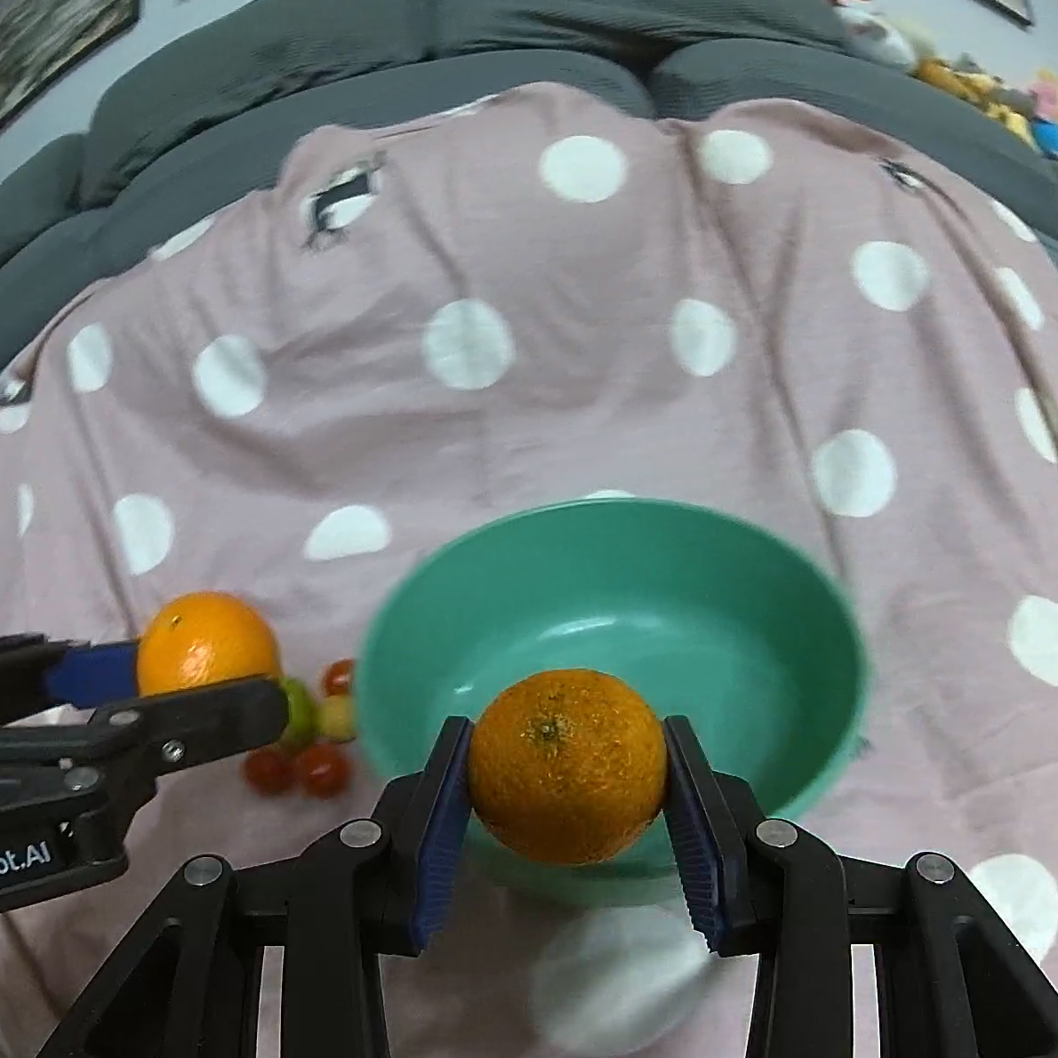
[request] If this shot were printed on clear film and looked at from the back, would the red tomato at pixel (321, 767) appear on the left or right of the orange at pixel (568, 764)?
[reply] Right.
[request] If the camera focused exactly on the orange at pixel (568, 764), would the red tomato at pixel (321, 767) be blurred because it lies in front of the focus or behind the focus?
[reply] Behind the focus.
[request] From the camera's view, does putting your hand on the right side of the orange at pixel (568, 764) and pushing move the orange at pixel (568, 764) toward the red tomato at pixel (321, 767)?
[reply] Yes.
